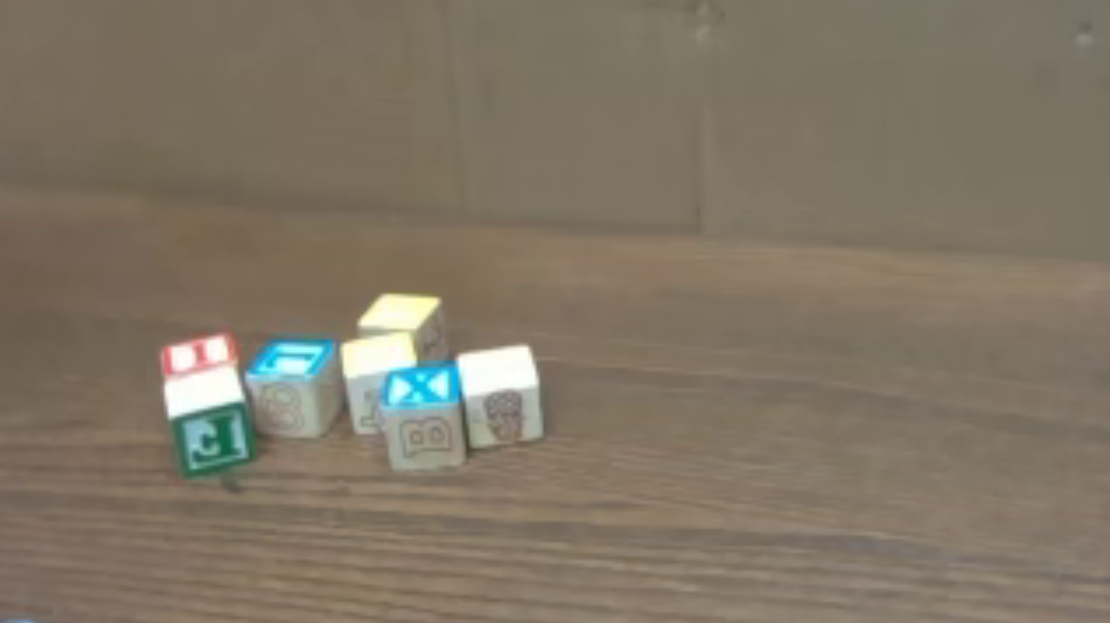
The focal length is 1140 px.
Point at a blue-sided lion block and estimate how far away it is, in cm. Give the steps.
Position in the image: (299, 397)
Opposite edges: (246, 388), (344, 388)
Apparent span = 344 - 246 = 98 px
Real span ≈ 4.0 cm
Depth = focal length × real span / apparent span = 1140 × 4.0 / 98 = 46.5 cm
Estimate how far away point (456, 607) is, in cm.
38.2
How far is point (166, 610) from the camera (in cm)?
38.9
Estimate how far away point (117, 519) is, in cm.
43.7
